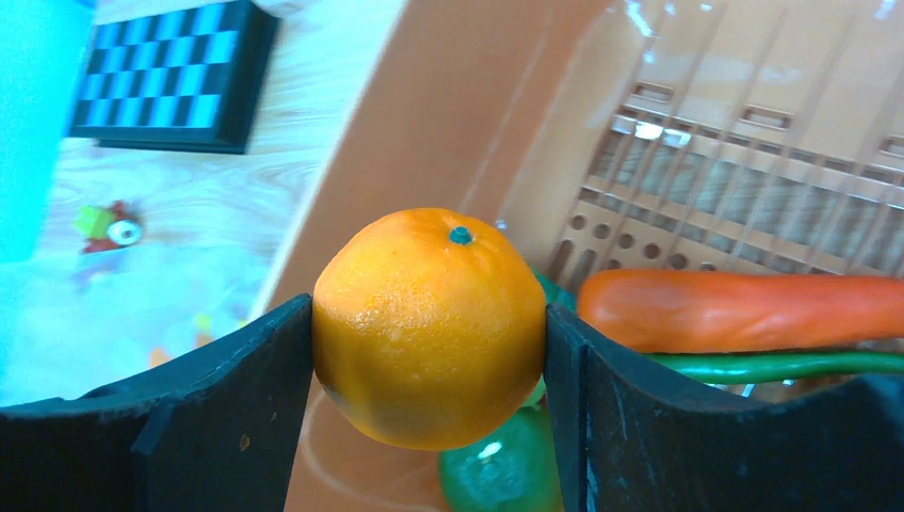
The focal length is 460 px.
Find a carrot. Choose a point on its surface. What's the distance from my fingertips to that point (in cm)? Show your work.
Where the fingertips would meet: at (429, 309), depth ~ 14.9 cm
Carrot: at (746, 309), depth ~ 21.6 cm
Ahead = object depth - fingertip depth = 21.6 - 14.9 = 6.7 cm
Right of the fingertips ~ 14.8 cm
Down from the fingertips ~ 0.9 cm
Distance = sqrt(ahead**2 + right**2 + down**2) = sqrt(6.7**2 + 14.8**2 + 0.9**2) = 16.3 cm
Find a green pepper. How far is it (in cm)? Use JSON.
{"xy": [501, 469], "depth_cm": 22.9}
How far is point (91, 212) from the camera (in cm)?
51.7
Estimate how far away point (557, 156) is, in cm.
30.6
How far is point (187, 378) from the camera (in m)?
0.082
